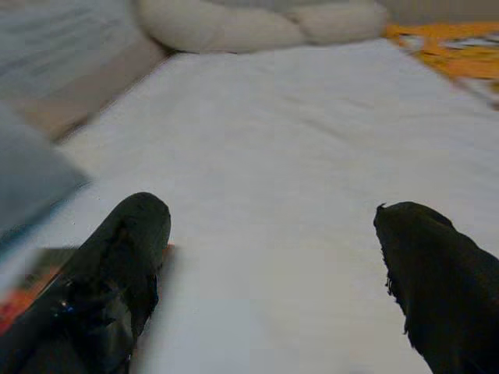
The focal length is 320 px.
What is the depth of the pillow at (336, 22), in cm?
101.0
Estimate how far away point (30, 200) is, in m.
0.34
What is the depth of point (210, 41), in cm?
95.6
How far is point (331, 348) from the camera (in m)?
0.23
